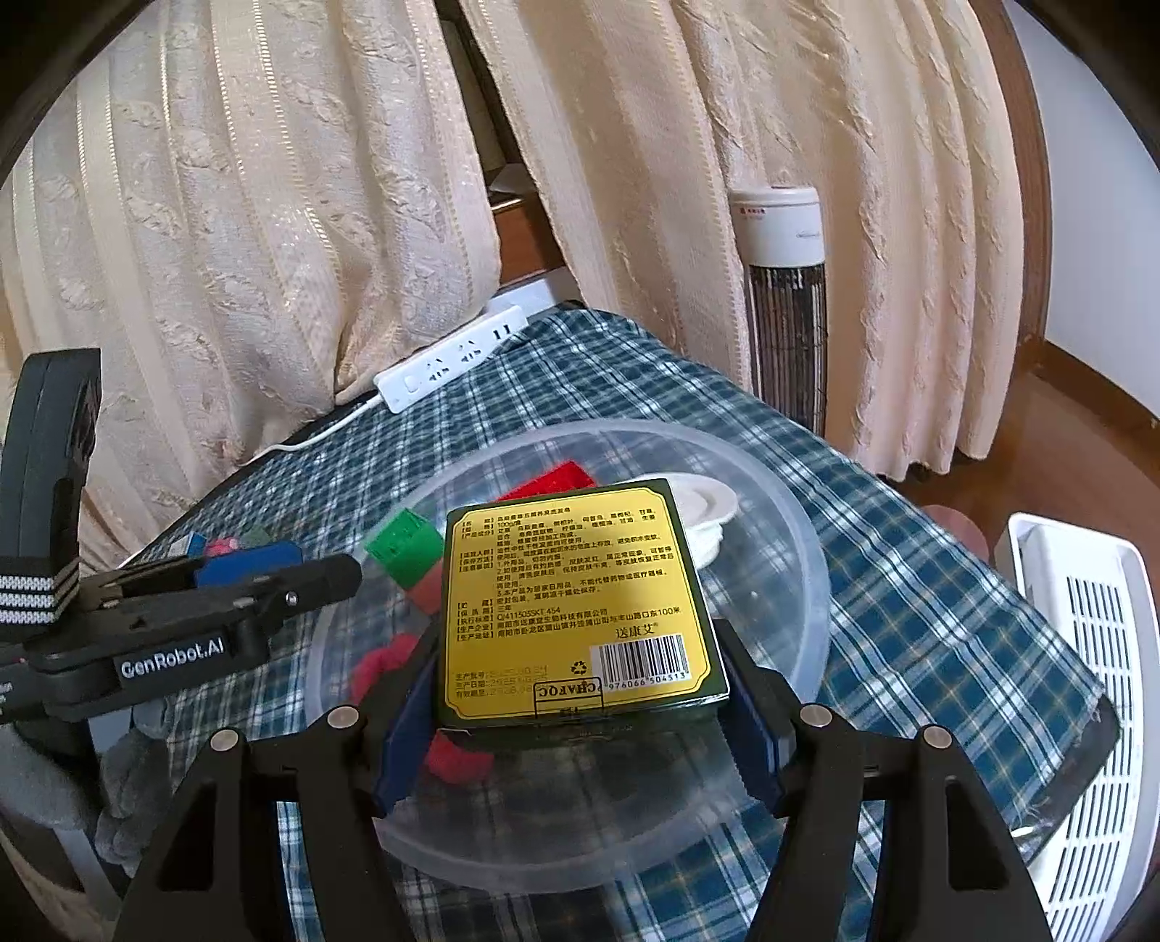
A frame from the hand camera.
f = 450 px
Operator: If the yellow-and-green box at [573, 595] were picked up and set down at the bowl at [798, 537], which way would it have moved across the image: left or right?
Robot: right
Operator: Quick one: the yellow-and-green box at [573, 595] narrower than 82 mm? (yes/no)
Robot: yes
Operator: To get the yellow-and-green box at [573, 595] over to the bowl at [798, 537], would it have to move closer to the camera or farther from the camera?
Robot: farther
